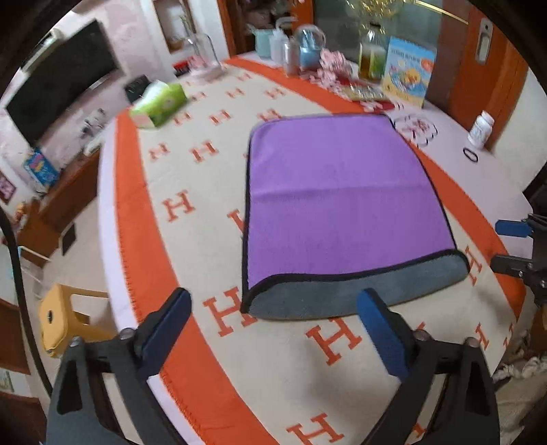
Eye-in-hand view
The estimated depth of point (359, 196) from the camera is 26.1 centimetres.
The camera sees point (155, 147) at a depth of 37.4 centimetres.
The scene depth at point (290, 378) is 17.5 centimetres.
